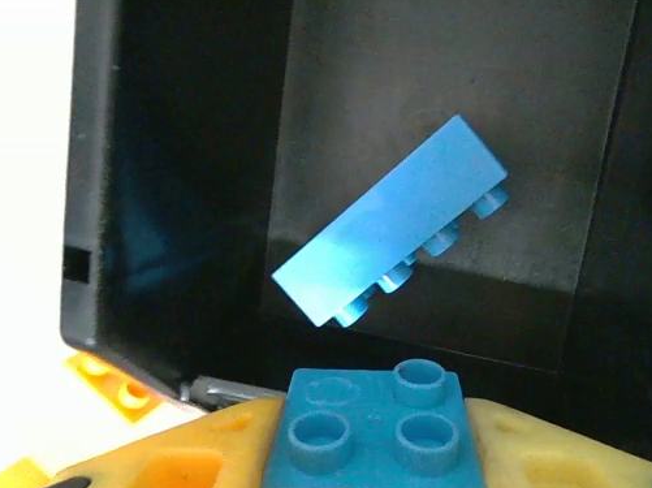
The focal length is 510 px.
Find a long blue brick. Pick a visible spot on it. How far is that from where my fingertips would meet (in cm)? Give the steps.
Where the fingertips would meet: pixel (373, 424), depth ≈ 9.4 cm
Long blue brick: pixel (388, 223), depth ≈ 12.8 cm
Forward = object depth − fingertip depth = 12.8 − 9.4 = 3.4 cm
Right of the fingertips ≈ 0.4 cm
Down from the fingertips ≈ -3.8 cm
Straight-line distance = √(forward² + right² + down²) = √(3.4² + 0.4² + (-3.8)²) = 5.1 cm
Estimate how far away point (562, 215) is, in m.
0.149
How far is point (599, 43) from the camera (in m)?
0.140
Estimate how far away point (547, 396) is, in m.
0.146
